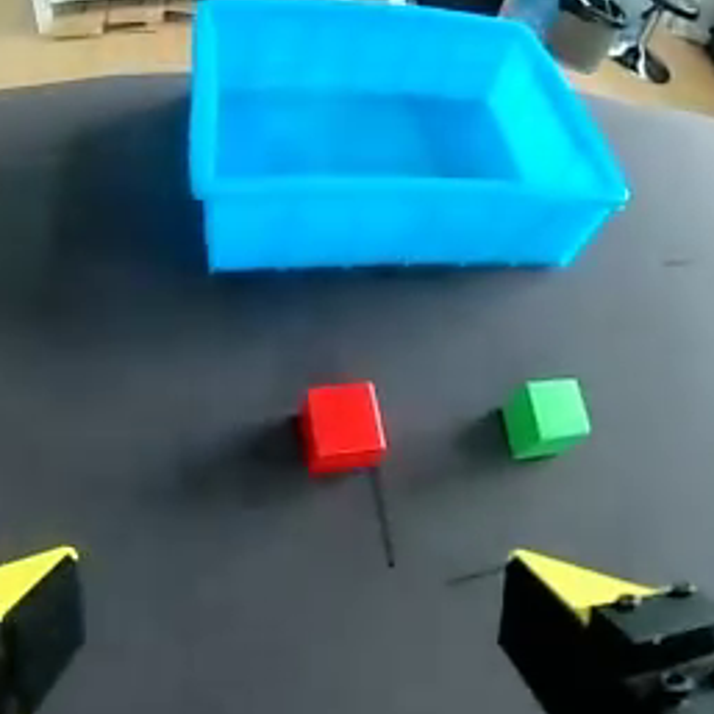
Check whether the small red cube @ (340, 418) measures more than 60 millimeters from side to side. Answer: no
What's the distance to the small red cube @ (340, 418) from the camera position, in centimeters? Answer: About 24.0 centimeters from the camera.
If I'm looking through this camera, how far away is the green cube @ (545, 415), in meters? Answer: That's 0.251 meters.
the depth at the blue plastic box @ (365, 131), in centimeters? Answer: It's about 35.8 centimeters away.
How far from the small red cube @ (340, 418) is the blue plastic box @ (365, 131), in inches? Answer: Estimated: 8.2 inches.
